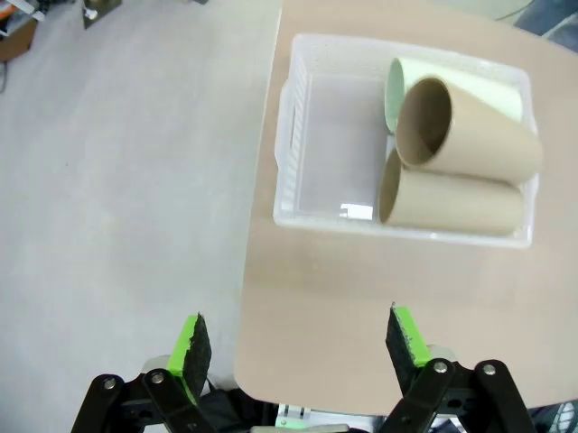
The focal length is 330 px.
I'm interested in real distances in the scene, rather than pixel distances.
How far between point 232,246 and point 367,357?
996 mm

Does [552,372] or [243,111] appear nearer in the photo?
[552,372]

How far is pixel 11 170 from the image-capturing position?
1.52 meters

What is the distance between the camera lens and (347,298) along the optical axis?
38.8cm

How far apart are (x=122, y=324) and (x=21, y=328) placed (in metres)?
0.93

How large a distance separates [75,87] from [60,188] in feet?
1.91

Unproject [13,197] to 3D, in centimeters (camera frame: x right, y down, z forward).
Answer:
(-171.7, -15.2, 151.6)

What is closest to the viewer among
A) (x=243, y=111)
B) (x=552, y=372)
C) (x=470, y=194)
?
(x=470, y=194)

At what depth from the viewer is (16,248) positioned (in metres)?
1.50

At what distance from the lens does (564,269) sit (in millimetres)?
345

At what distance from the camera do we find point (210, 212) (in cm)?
133.6

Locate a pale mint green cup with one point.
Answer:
(470, 87)

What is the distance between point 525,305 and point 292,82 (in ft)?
1.39

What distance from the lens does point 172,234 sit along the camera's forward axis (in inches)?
53.42

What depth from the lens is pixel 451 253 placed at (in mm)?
371

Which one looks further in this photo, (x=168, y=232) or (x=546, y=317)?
(x=168, y=232)

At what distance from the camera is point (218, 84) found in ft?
4.39

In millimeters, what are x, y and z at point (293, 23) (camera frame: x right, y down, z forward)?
(8, -275, 398)
